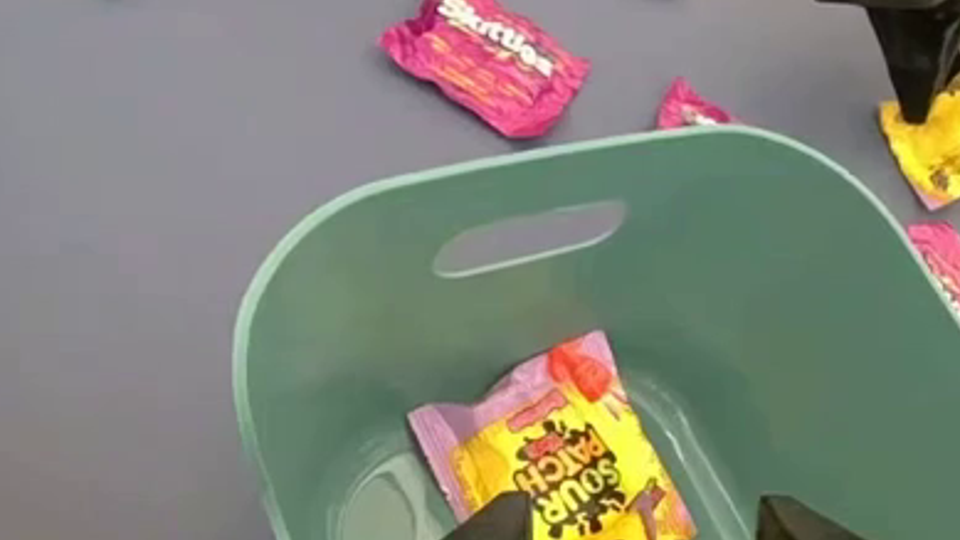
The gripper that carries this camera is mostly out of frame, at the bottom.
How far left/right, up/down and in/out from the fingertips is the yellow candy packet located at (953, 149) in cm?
19.7 centimetres right, 2.3 centimetres up and 36.5 centimetres forward, relative to the hand.
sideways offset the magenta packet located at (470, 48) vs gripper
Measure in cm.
From here, 6.1 centimetres left.
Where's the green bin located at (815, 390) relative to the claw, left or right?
Confirmed: right.
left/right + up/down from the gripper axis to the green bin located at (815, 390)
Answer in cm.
To line the gripper up with the green bin located at (815, 390) in its own frame, it should move 6.9 centimetres right and 4.1 centimetres down.
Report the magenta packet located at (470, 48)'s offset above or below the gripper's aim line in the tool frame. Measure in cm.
7.2 centimetres up in the tool frame.
